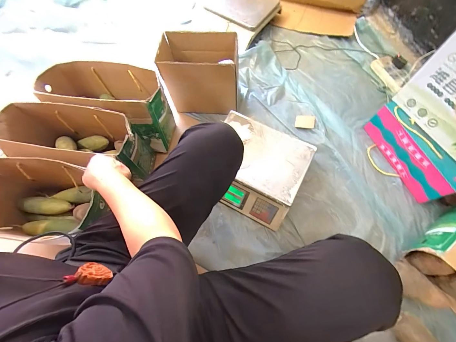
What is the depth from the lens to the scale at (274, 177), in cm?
77.1
